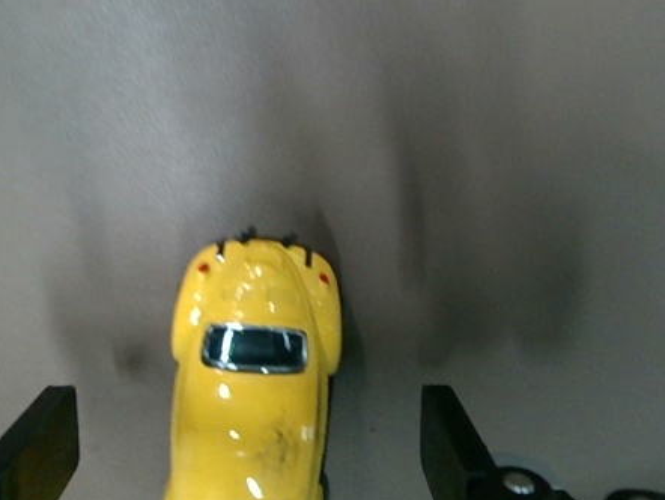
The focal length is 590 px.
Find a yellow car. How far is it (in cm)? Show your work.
Position in the image: (258, 333)
Edges: (176, 381), (328, 391)
Apparent size = √((328 - 176)² + (391 - 381)²) = 152 px
Physical size ≈ 3.6 cm
Distance = focal length · physical size / apparent size = 590 · 3.6 / 152 = 14.0 cm
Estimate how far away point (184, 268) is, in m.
0.158
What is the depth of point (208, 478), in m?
0.130
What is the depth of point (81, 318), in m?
0.161
